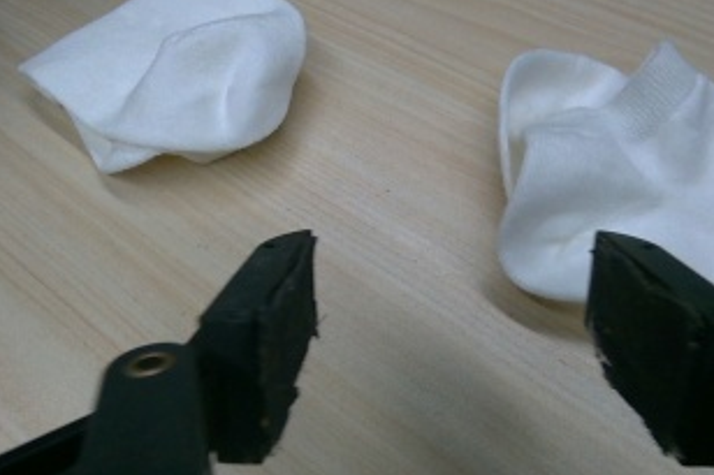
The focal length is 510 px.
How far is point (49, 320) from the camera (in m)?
0.14
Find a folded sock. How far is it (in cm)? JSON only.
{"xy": [177, 66], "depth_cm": 15.6}
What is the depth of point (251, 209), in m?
0.16
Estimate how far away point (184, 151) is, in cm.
15.5
